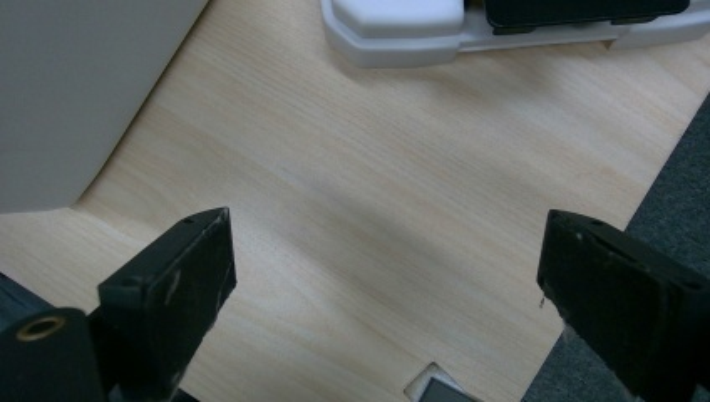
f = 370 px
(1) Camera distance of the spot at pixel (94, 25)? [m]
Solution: 0.120 m
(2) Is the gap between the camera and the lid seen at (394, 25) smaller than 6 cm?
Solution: nope
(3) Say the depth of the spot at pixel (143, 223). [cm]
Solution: 16.9 cm
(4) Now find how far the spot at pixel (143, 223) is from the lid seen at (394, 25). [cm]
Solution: 14.2 cm
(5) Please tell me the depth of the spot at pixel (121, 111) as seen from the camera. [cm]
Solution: 15.3 cm
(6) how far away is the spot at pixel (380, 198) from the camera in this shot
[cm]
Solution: 16.5 cm
